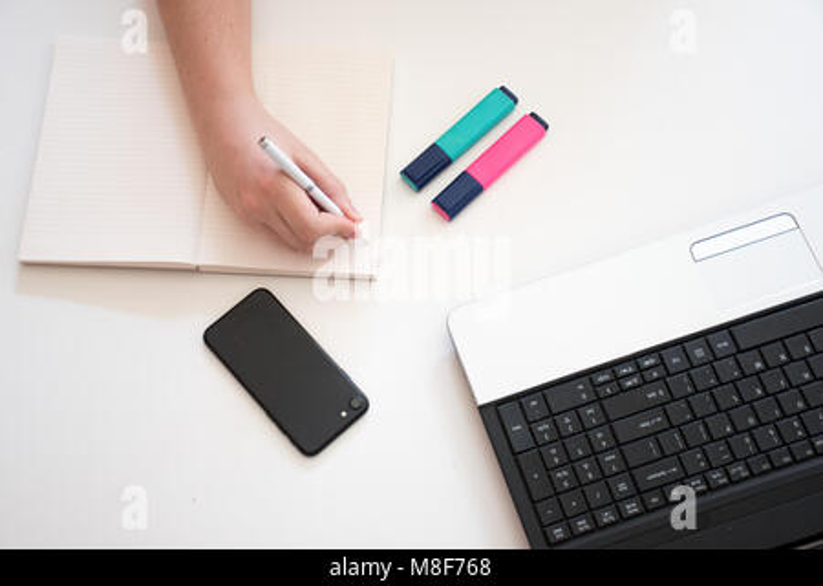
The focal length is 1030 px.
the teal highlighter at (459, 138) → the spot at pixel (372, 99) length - 85 mm
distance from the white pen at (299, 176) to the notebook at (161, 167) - 134 mm
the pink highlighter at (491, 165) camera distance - 879 mm
